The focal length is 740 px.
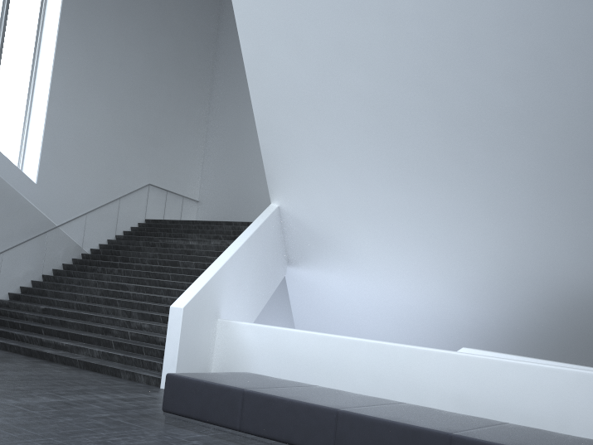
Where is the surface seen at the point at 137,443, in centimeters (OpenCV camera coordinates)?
(-155, 216, 708)

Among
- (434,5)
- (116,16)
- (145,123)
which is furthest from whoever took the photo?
(145,123)

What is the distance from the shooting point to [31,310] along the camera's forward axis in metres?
15.8

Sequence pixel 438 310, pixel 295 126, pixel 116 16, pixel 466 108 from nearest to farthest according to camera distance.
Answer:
pixel 466 108 → pixel 295 126 → pixel 438 310 → pixel 116 16

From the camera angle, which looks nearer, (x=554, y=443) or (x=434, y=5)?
(x=554, y=443)

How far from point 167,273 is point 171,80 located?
9.10 meters

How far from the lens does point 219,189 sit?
25.3 metres

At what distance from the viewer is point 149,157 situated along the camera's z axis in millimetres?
22518

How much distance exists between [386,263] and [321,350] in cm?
460

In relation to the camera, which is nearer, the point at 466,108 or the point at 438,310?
the point at 466,108

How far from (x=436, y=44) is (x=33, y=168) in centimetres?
1096

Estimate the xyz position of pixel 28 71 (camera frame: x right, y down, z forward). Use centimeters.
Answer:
(-671, -378, 1802)

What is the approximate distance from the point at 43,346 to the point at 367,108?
7457 millimetres

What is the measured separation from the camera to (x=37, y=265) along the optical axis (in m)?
17.9

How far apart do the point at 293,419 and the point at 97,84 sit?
580 inches

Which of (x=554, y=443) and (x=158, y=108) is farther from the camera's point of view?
(x=158, y=108)

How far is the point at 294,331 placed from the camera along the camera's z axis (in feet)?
39.6

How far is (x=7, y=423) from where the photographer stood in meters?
7.28

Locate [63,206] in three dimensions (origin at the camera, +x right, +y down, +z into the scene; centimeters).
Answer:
(-603, -41, 1869)

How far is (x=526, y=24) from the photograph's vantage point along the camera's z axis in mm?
9828

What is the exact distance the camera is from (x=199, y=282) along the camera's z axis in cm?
1223

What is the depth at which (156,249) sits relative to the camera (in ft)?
62.1

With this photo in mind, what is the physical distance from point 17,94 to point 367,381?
11.7m
